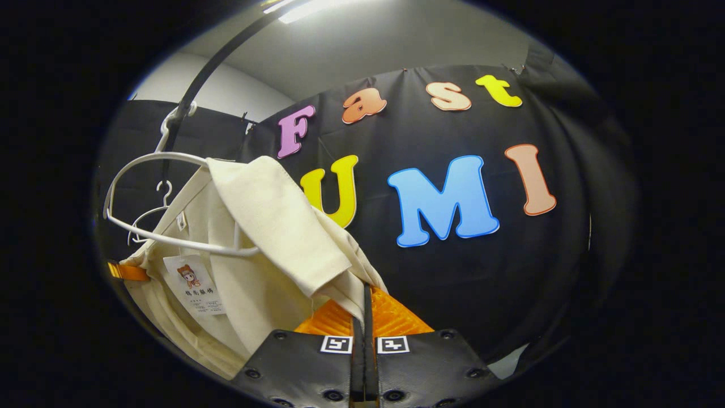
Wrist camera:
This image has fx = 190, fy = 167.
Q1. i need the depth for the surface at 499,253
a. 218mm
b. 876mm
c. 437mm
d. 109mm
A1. c

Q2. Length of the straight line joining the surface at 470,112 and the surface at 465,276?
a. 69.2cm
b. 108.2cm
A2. a

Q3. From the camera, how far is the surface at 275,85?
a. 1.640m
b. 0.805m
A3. a

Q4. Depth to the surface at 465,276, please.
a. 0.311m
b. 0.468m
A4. b

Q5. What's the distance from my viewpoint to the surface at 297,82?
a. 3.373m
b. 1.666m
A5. b

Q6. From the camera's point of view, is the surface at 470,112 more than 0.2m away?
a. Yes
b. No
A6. a

